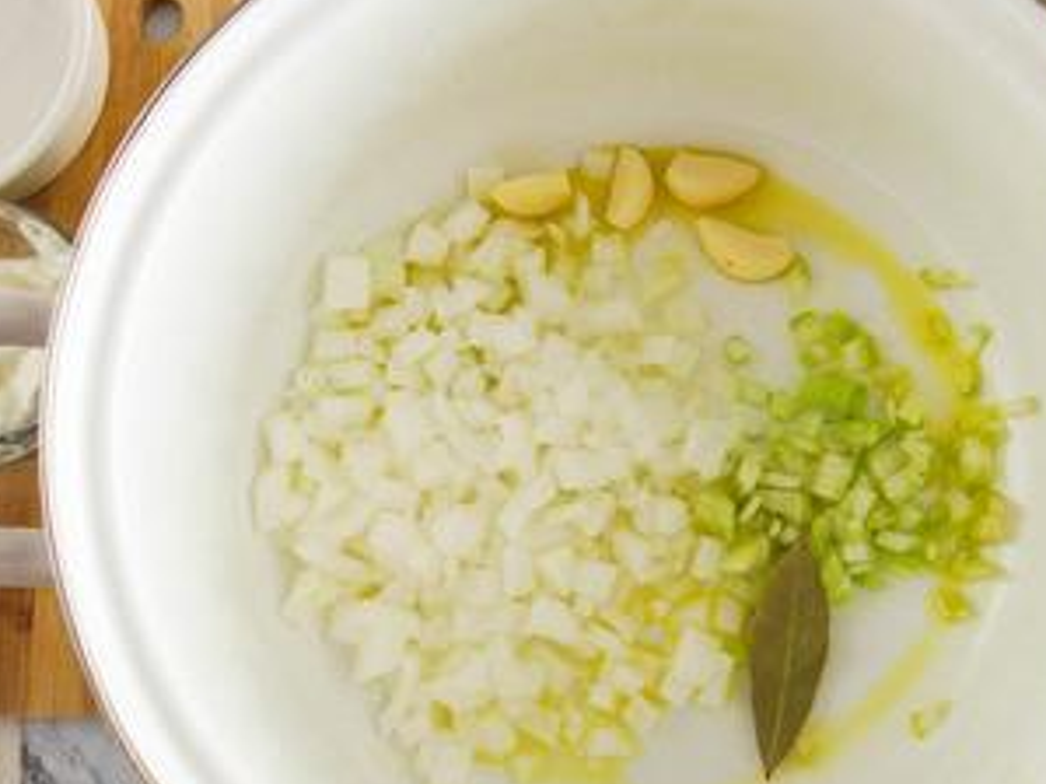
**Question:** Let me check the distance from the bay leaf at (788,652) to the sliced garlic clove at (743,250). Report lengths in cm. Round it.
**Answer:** 12cm

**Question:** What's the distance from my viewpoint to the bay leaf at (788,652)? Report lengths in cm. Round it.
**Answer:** 70cm

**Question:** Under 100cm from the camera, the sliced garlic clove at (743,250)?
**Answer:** Yep

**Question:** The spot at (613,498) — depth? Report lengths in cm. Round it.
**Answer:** 71cm

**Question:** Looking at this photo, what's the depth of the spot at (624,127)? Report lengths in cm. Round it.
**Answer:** 74cm

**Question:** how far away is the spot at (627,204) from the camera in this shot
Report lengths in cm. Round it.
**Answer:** 73cm

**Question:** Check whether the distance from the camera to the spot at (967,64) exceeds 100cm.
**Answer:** Nope

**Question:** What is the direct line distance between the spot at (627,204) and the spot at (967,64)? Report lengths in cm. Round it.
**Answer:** 12cm

